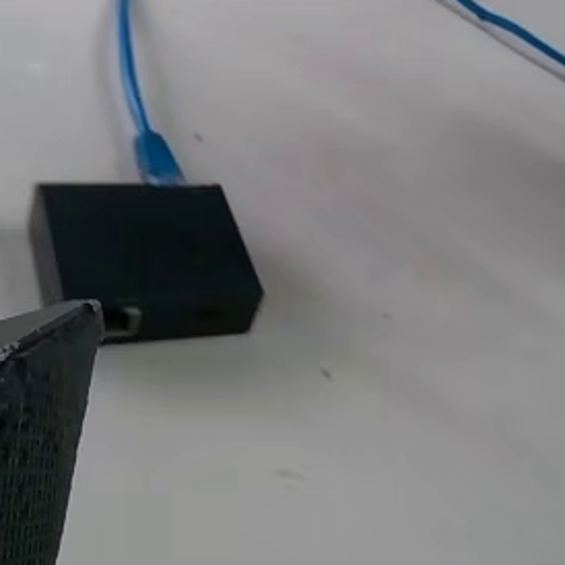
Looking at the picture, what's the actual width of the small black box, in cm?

5

